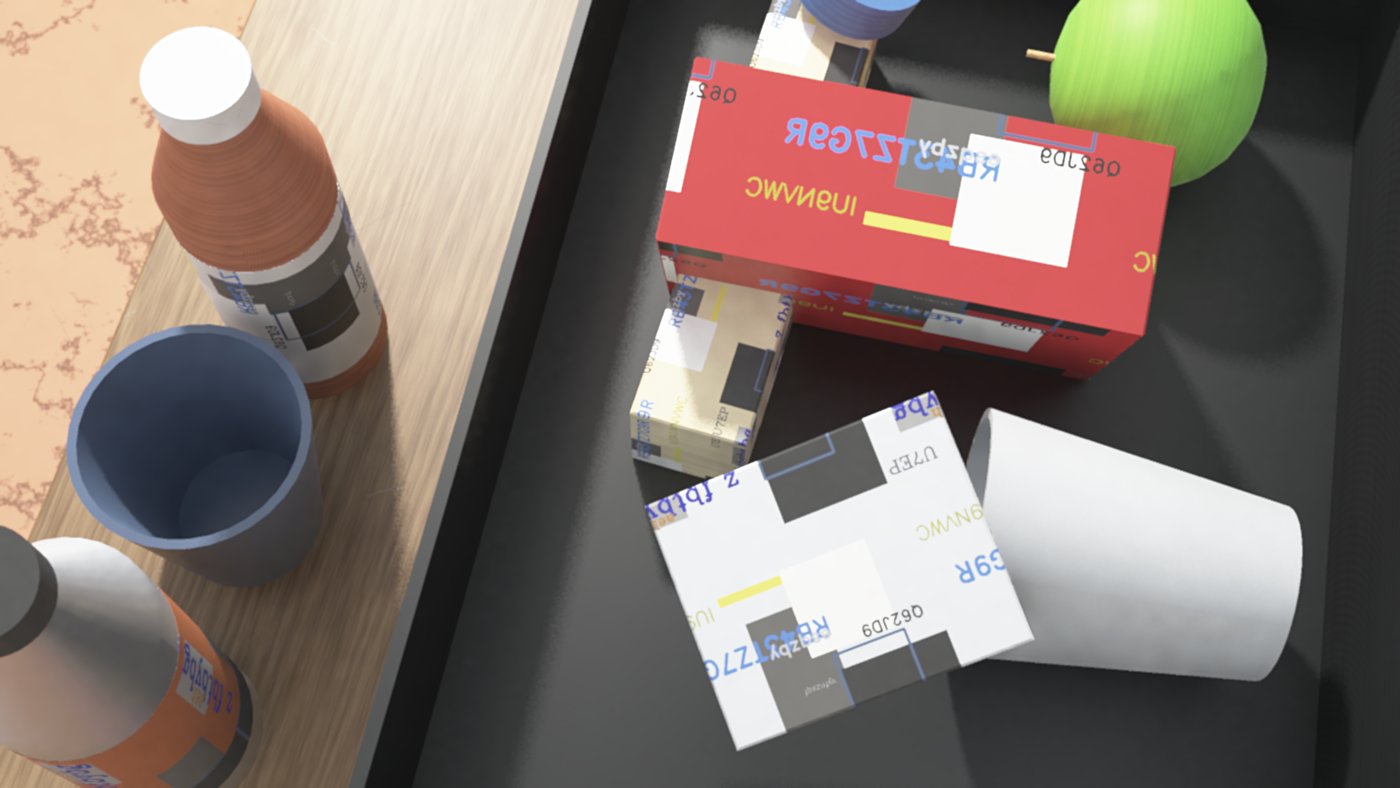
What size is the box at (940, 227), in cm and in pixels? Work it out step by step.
True size ≈ 15.7 cm
Edge pixels: (669, 176), (1155, 268)
Size in the image = √((1155 − 669)² + (268 − 176)²) = 495 px
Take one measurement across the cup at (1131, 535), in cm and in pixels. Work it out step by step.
True size ≈ 6.7 cm
Edge pixels: (1120, 669), (1138, 457)
Size in the image = √((1138 − 1120)² + (669 − 457)²) = 213 px
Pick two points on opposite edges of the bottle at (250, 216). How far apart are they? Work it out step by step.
True size ≈ 5.2 cm
Edge pixels: (184, 253), (334, 170)
Size in the image = √((334 − 184)² + (253 − 170)²) = 171 px
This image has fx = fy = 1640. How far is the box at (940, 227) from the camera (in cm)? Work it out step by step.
Distance = focal length × true size ÷ size in the image = 1640 × 15.7 ÷ 495 = 52.0 cm
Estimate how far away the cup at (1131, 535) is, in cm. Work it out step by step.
Distance = focal length × true size ÷ size in the image = 1640 × 6.7 ÷ 213 = 51.6 cm
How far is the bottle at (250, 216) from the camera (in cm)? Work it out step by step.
Distance = focal length × true size ÷ size in the image = 1640 × 5.2 ÷ 171 = 49.9 cm
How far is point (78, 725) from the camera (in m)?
0.42
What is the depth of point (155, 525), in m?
0.55
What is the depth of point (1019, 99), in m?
0.65
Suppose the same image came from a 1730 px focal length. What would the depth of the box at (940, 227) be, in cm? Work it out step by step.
Distance = focal length × true size ÷ size in the image = 1730 × 15.7 ÷ 495 = 54.9 cm
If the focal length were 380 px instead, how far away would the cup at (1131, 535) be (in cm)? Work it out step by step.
Distance = focal length × true size ÷ size in the image = 380 × 6.7 ÷ 213 = 12.0 cm
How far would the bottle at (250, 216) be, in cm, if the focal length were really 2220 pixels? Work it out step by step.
Distance = focal length × true size ÷ size in the image = 2220 × 5.2 ÷ 171 = 67.5 cm
